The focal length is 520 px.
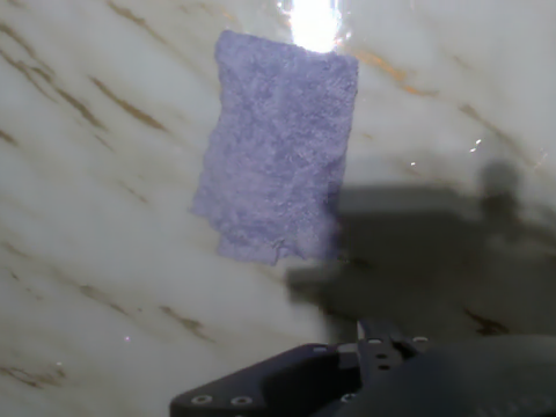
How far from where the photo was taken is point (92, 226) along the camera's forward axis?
442mm

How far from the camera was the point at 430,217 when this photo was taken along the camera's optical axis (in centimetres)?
41.5

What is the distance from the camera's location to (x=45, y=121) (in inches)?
16.78

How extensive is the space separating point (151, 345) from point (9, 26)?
0.283m

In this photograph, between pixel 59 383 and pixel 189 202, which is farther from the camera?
pixel 59 383

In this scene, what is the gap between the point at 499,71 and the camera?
1.278 ft

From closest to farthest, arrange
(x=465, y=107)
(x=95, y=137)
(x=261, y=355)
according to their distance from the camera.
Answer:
(x=465, y=107) < (x=95, y=137) < (x=261, y=355)

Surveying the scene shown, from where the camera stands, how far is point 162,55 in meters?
0.408

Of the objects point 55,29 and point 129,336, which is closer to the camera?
point 55,29

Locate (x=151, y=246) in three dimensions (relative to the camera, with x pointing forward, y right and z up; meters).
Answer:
(0.441, -0.106, -0.032)

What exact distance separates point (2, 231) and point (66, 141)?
0.321ft

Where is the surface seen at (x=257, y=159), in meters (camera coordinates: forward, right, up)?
(0.391, -0.015, 0.037)

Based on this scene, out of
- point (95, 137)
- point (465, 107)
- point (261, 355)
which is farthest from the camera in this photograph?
point (261, 355)

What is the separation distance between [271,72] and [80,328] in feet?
0.914

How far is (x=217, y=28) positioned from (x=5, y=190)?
22.1cm

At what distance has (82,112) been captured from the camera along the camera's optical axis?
422mm

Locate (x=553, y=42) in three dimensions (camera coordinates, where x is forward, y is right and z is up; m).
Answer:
(0.383, 0.202, 0.122)

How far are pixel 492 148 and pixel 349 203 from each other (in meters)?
0.117

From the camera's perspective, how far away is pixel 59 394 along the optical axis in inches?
18.88

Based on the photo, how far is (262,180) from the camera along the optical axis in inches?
15.56

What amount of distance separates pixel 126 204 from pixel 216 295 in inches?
4.19

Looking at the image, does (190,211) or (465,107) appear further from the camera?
(190,211)

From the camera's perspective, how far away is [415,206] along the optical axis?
0.415 metres
